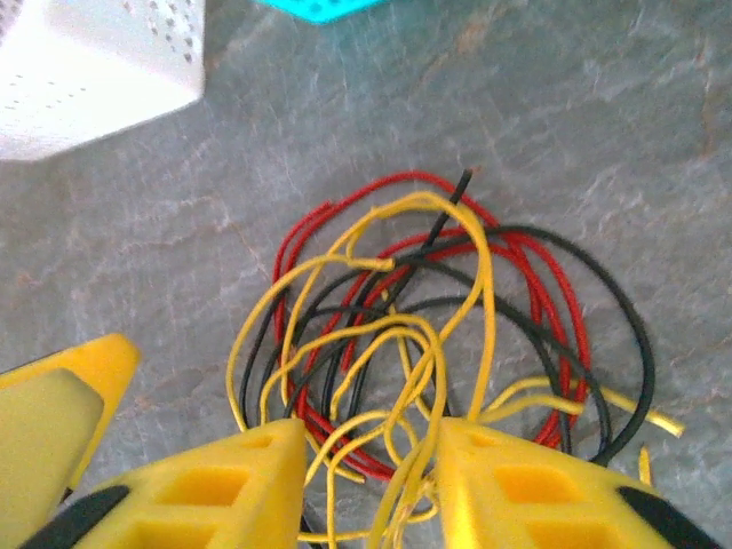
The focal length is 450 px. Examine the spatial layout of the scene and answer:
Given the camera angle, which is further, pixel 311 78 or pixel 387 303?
pixel 311 78

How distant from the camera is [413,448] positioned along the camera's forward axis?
16.7 centimetres

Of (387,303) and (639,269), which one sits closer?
(639,269)

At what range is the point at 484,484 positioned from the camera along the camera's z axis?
66 mm

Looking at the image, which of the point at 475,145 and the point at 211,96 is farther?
the point at 211,96

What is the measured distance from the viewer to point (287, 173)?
0.231 m

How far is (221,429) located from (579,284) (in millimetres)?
190

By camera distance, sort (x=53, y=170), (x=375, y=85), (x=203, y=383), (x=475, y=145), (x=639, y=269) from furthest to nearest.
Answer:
1. (x=53, y=170)
2. (x=203, y=383)
3. (x=375, y=85)
4. (x=475, y=145)
5. (x=639, y=269)

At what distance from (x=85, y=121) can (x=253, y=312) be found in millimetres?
160

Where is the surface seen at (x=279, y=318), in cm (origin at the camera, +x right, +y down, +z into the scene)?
(-4.5, 2.4, 22.1)

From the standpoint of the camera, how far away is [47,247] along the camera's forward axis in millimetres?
342

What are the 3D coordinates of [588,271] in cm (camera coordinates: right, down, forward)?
(7.8, 0.0, 15.9)

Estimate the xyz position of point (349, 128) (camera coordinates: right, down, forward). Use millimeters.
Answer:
(-10, -68, 215)

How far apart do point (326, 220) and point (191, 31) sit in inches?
5.58

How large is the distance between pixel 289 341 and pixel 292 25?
16.8cm

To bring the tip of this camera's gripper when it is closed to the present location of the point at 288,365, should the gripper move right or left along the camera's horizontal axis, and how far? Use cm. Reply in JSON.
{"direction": "left", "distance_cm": 3.9}

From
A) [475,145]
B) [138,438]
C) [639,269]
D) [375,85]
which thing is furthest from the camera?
[138,438]

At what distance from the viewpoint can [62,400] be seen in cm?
10.0

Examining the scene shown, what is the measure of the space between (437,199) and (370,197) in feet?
0.120

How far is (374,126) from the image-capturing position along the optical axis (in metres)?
0.208

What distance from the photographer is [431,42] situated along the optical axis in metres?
0.198

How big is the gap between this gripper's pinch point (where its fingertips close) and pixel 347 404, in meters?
0.111

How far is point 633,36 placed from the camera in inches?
6.27

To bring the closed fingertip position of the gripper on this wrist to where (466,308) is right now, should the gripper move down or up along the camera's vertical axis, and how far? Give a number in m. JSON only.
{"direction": "up", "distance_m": 0.021}

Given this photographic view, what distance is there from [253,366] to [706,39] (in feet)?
0.751

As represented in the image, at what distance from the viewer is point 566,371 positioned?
156mm

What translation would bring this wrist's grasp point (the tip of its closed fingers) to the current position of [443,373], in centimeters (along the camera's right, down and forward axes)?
(2.7, 0.3, 7.2)
